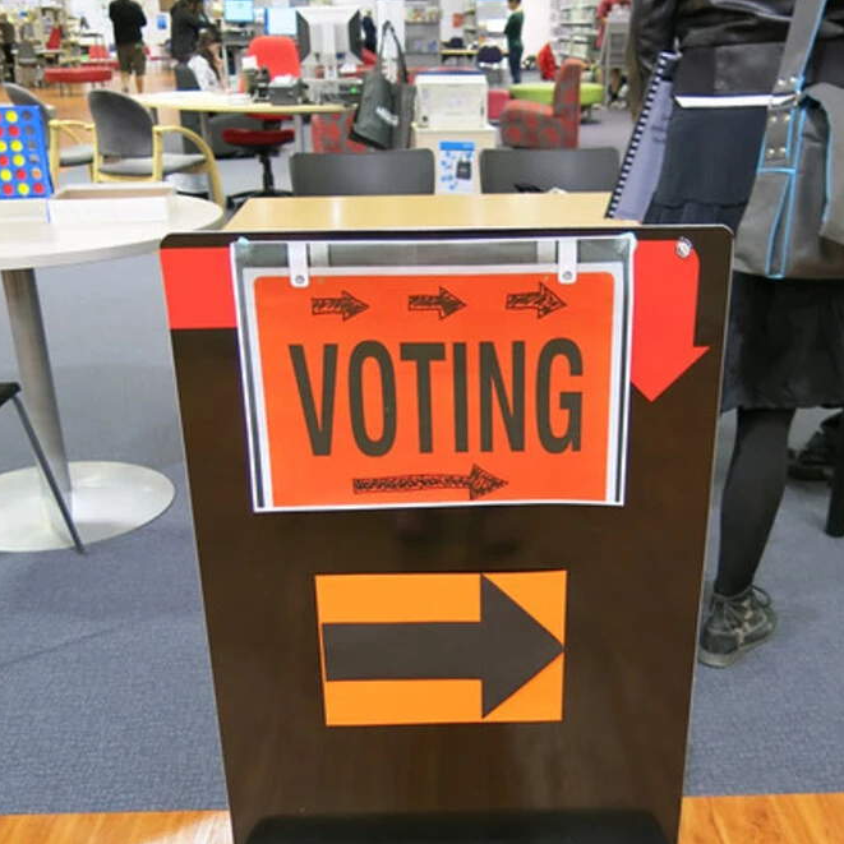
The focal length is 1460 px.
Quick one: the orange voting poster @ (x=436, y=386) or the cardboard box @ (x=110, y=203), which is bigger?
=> orange voting poster
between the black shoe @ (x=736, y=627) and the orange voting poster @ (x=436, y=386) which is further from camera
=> black shoe
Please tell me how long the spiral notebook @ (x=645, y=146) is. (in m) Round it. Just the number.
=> 0.3
